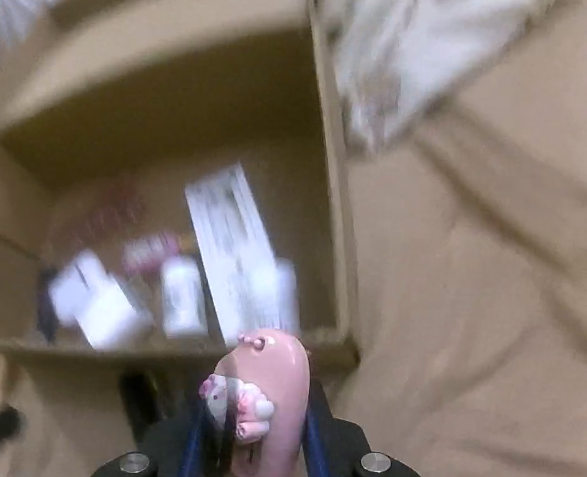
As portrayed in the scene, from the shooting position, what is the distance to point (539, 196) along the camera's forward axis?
0.715ft

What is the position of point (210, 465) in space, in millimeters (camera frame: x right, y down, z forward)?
(-22, 62, 92)

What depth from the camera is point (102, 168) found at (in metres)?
0.325

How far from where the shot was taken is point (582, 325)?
176 mm

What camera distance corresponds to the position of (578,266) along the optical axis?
19.1 cm

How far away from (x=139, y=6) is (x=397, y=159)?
10.59 inches

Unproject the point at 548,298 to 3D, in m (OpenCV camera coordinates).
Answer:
(0.151, 0.029, 0.191)

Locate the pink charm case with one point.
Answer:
[268, 416]

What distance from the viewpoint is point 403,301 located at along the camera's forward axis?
21.6 cm

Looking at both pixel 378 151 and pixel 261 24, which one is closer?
pixel 261 24

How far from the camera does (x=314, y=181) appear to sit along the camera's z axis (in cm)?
26.9

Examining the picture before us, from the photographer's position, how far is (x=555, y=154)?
0.226 meters

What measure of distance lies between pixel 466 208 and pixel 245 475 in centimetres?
20.9

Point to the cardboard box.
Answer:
(331, 169)

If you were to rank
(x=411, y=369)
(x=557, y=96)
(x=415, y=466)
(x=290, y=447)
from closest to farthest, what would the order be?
(x=290, y=447) < (x=415, y=466) < (x=411, y=369) < (x=557, y=96)

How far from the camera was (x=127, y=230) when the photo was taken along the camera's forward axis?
0.288m

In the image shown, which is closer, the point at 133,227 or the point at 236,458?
the point at 236,458

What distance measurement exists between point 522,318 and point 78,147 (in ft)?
1.170

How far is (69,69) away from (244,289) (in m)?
0.225
